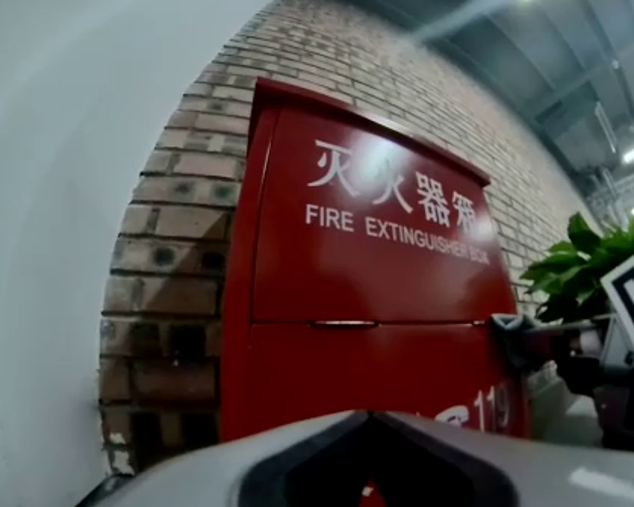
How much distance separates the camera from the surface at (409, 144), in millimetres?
Approximately 272 millimetres
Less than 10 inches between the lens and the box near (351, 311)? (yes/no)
Yes
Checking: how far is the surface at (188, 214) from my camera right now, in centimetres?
Approximately 36.7 centimetres
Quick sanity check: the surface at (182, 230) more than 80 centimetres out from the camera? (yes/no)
No
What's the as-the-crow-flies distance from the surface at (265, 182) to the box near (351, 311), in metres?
Approximately 0.122 metres
